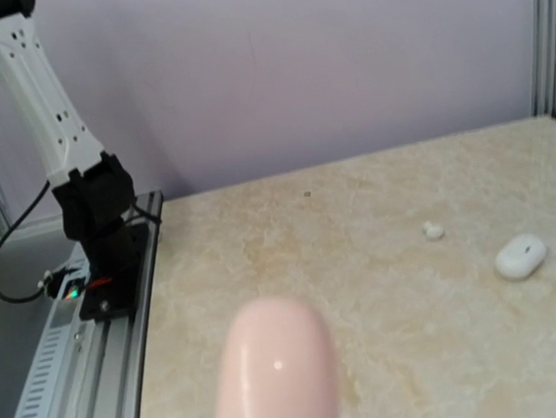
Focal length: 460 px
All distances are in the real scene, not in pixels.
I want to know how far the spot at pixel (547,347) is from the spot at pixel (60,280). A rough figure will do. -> 23 inches
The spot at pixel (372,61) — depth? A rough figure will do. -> 29 inches
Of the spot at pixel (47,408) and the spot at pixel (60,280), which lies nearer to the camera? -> The spot at pixel (47,408)
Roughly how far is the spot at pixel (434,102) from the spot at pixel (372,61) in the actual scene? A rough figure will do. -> 6 inches
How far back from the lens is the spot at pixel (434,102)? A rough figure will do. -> 31 inches
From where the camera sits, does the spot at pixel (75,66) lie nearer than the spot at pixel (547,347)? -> No
